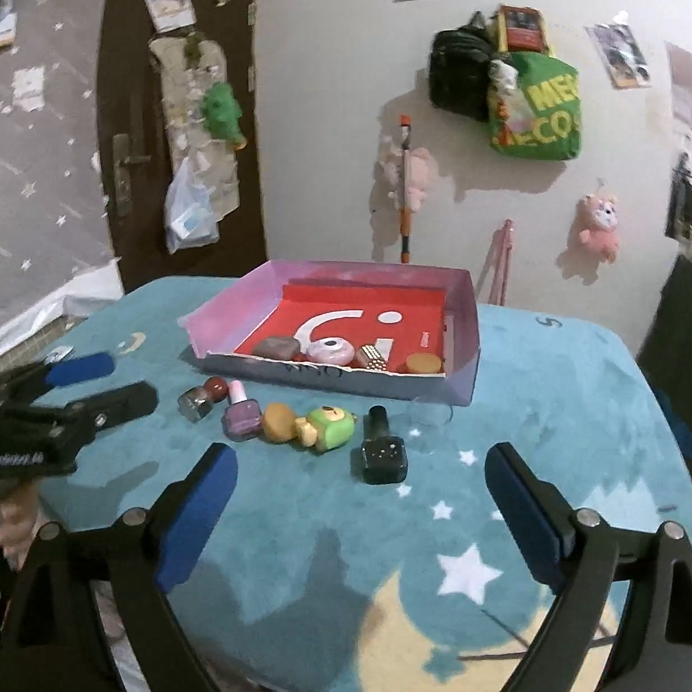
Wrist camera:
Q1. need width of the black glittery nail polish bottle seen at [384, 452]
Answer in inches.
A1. 1.3 inches, roughly.

